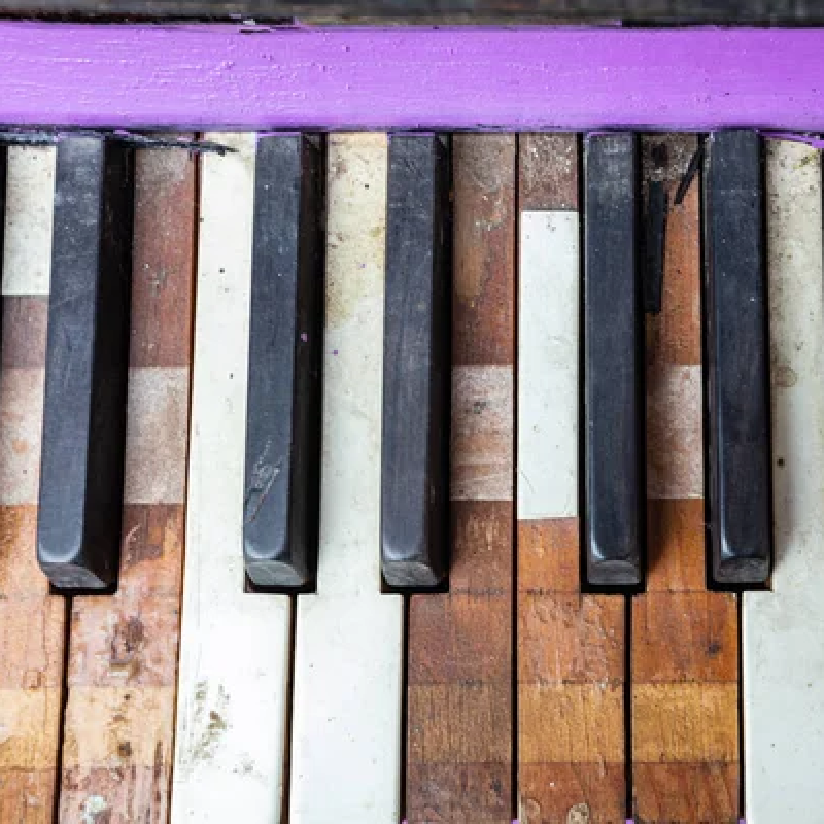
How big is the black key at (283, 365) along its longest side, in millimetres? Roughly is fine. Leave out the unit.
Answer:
93
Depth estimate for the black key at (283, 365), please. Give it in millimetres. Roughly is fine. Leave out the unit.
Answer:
367
